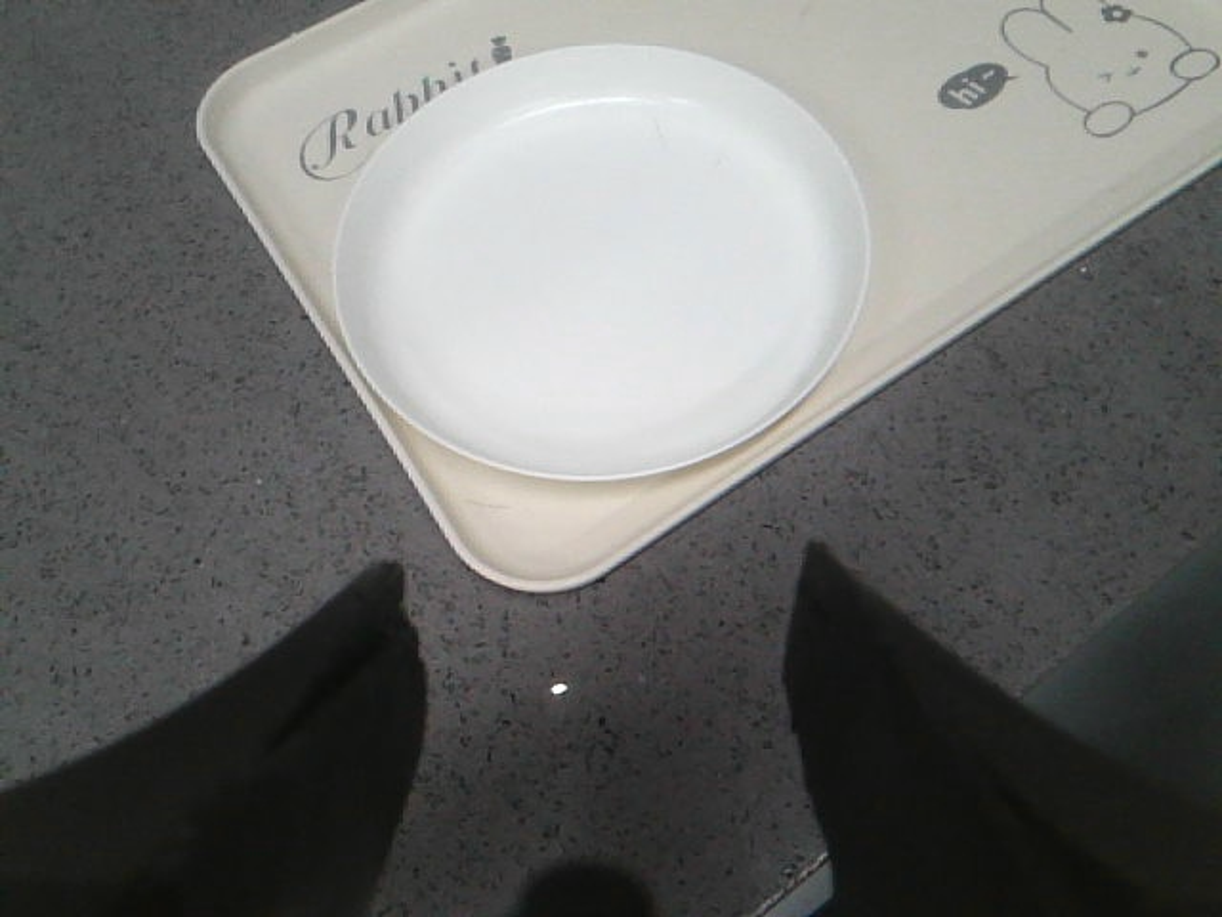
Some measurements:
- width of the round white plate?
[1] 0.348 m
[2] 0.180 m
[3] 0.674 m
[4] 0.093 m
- 2
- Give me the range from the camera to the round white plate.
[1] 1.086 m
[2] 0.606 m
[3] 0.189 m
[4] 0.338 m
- 4
